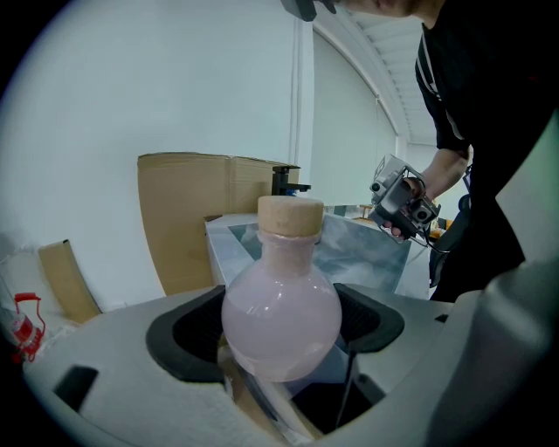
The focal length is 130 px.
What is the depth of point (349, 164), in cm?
121.2
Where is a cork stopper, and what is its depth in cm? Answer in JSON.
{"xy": [288, 216], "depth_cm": 6.4}
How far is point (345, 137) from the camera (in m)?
1.08
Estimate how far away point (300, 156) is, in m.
0.58
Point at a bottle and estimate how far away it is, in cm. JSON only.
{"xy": [282, 309], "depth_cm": 6.4}
